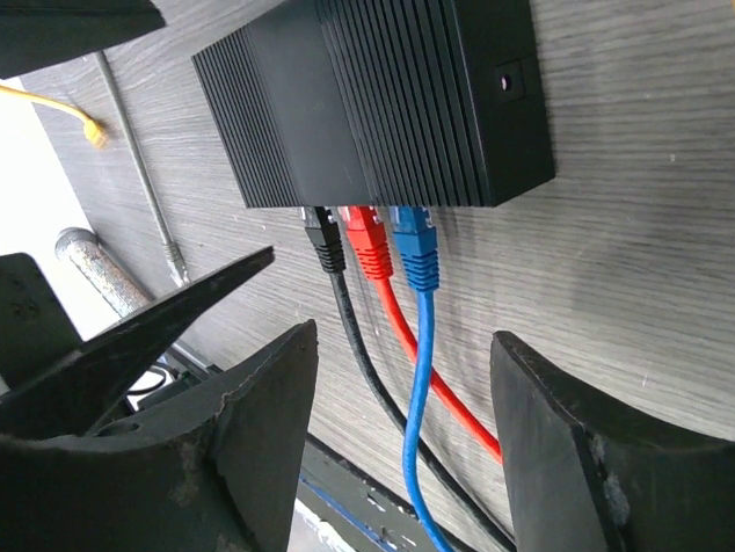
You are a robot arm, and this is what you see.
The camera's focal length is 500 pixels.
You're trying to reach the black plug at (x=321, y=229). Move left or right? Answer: left
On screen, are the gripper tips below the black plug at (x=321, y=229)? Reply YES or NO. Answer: YES
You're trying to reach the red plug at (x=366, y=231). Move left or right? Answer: left
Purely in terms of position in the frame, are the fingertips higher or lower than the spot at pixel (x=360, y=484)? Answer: higher
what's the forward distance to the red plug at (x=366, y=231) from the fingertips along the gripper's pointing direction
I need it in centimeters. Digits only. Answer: 4.9
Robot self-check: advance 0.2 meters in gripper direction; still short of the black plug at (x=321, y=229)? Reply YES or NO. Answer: NO
